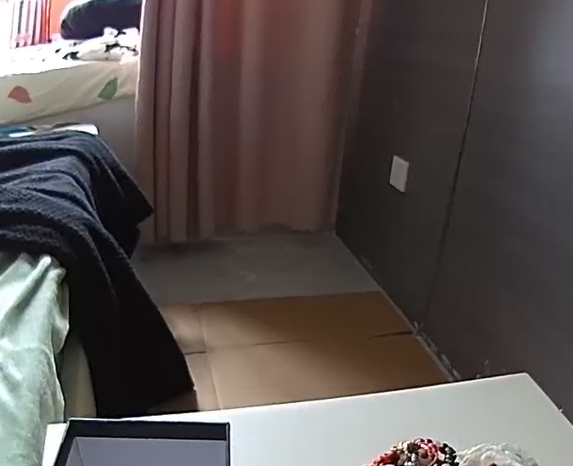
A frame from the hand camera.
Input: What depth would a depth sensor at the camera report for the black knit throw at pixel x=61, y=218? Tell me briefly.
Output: From the lens, the black knit throw at pixel x=61, y=218 is about 0.71 meters away.
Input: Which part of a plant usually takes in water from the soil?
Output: The roots
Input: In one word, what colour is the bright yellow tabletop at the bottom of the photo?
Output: White
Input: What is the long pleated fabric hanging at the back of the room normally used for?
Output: It is a curtain, normally used to block light and give privacy.
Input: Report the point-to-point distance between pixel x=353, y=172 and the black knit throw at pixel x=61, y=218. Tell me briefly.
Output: The straight-line distance between pixel x=353, y=172 and the black knit throw at pixel x=61, y=218 is 1.19 meters.
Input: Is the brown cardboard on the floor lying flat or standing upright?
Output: Lying flat
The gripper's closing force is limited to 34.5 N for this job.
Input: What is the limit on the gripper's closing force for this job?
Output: The gripper's closing force is limited to 34.5 N.
